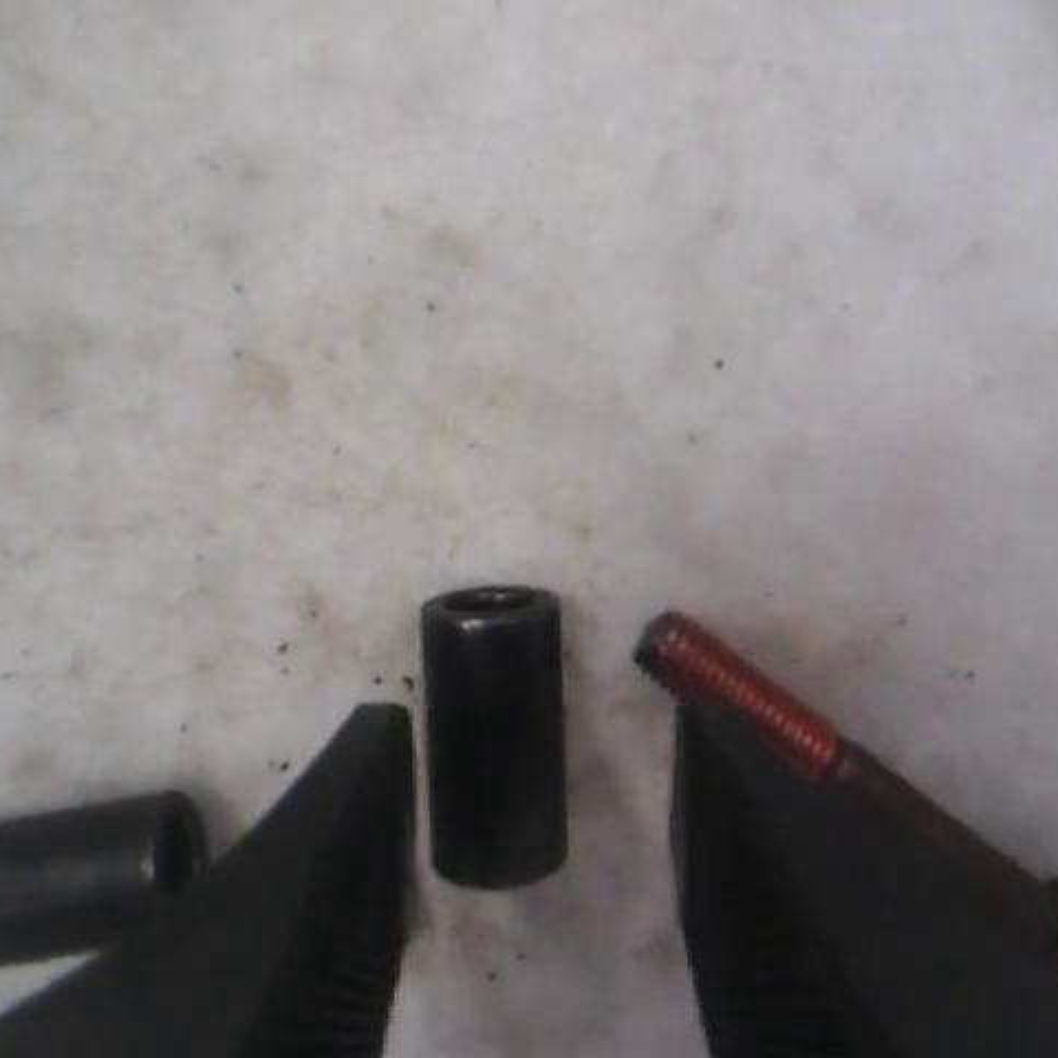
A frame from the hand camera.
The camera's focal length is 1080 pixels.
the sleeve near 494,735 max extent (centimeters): 4
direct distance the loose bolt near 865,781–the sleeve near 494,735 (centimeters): 5
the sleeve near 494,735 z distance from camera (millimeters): 132
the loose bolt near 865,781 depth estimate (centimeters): 14
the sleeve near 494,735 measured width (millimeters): 17
